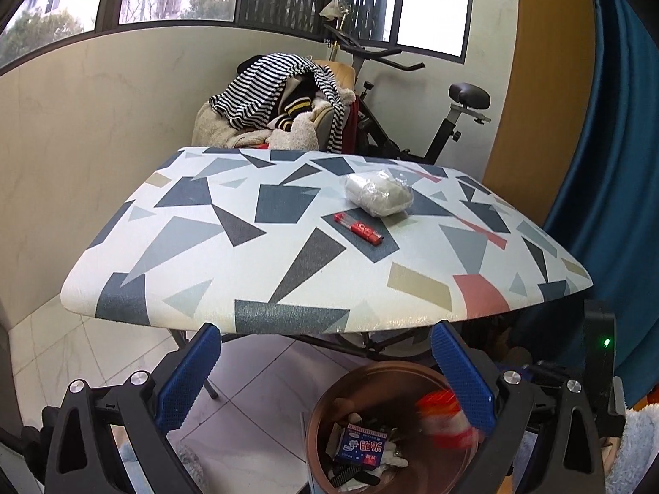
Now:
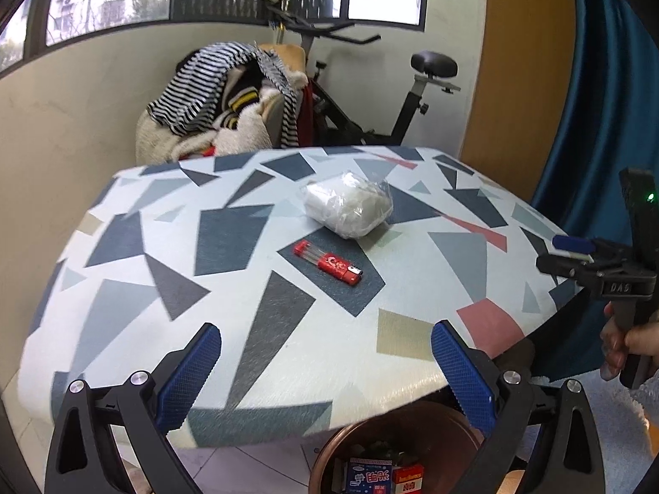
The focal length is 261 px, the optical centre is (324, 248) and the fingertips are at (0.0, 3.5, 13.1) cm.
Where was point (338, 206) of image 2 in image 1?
[371, 189]
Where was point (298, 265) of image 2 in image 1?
[336, 227]
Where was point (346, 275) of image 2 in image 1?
[371, 237]
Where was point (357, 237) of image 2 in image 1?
[382, 215]
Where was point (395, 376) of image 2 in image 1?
[398, 303]
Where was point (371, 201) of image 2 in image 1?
[396, 191]
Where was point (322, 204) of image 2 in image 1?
[359, 188]
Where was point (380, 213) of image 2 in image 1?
[402, 202]
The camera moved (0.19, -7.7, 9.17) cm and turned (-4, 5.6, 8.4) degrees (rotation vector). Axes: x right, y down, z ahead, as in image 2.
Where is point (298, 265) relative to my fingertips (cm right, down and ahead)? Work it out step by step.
Same point in image 1: (336, 227)
Lens distortion: small
With the camera's turn undone = (336, 227) rotated by (4, -5.6, -8.4) degrees = (306, 209)
Disparity in y = 209 - 265 = -56 px
Pixels from centre = 209 - 248 = -39 px
Depth = (focal length * move down - pixels from centre * move ahead) / disparity = (261 * (-7.7) - (-39) * 9.17) / (-56) = (-2009.7 - (-357.63)) / (-56) = -1652.07 / (-56) = 29.5 cm
Right of the camera = (x - centre x) * depth / focal length = (298 - 324) * 29.5 / 261 = -2.9 cm
Down from the camera = (y - centre y) * depth / focal length = (265 - 248) * 29.5 / 261 = 1.9 cm
From the fingertips = (right, down, depth) - fingertips = (-2.9, 1.9, 29.5) - (0.0, 3.5, 13.1) = (-2.9, -1.6, 16.4) cm
Is that point where the fingertips would close? no
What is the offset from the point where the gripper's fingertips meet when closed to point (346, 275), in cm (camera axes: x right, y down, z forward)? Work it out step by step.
Same point in image 1: (371, 237)
Lens distortion: small
With the camera's turn undone = (371, 237) rotated by (4, -5.6, -8.4) degrees = (342, 214)
Disparity in y = 214 - 275 = -61 px
Pixels from centre = 214 - 248 = -34 px
Depth = (focal length * move down - pixels from centre * move ahead) / disparity = (261 * (-7.7) - (-34) * 9.17) / (-61) = (-2009.7 - (-311.78)) / (-61) = -1697.92 / (-61) = 27.8 cm
Right of the camera = (x - centre x) * depth / focal length = (346 - 324) * 27.8 / 261 = 2.3 cm
Down from the camera = (y - centre y) * depth / focal length = (275 - 248) * 27.8 / 261 = 2.9 cm
From the fingertips = (right, down, depth) - fingertips = (2.3, 2.9, 27.8) - (0.0, 3.5, 13.1) = (2.3, -0.6, 14.7) cm
Is that point where the fingertips would close? no
